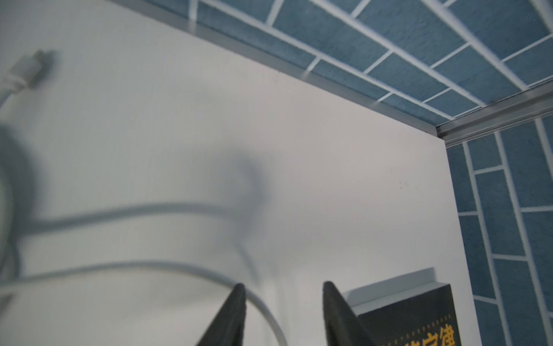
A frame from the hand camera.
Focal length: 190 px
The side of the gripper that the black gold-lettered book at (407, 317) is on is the right.
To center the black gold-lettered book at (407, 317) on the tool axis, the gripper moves 12.7 cm to the right and 11.3 cm down.
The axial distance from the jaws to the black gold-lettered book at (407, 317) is 5.2 cm.
